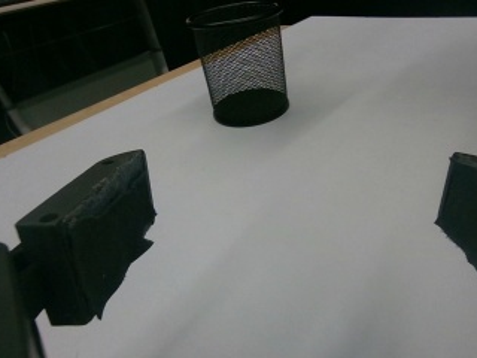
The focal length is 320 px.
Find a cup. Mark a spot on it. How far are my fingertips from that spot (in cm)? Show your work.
Where the fingertips would meet: at (301, 184), depth ~ 11.2 cm
Cup: at (234, 27), depth ~ 26.8 cm
Forward = object depth - fingertip depth = 26.8 - 11.2 = 15.6 cm
Right of the fingertips ~ -4.2 cm
Down from the fingertips ~ -12.8 cm
Total distance = sqrt(forward**2 + right**2 + down**2) = sqrt(15.6**2 + (-4.2)**2 + (-12.8)**2) = 20.6 cm
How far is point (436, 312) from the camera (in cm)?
14.9
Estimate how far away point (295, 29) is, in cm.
62.3
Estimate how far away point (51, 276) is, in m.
0.063
